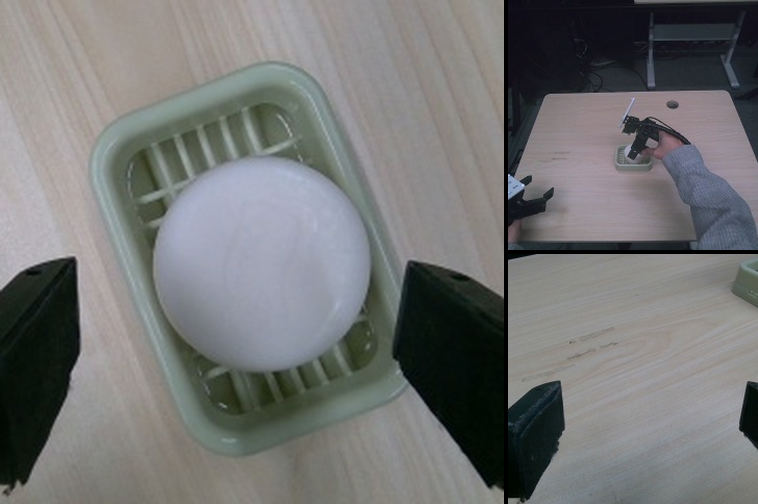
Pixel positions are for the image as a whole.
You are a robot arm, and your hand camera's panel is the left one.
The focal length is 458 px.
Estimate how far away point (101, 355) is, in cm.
18.5
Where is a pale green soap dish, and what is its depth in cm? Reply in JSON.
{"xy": [120, 170], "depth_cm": 15.8}
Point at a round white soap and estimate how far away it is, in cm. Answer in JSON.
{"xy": [263, 261], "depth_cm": 13.2}
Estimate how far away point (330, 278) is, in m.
0.131
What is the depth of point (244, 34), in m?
0.184
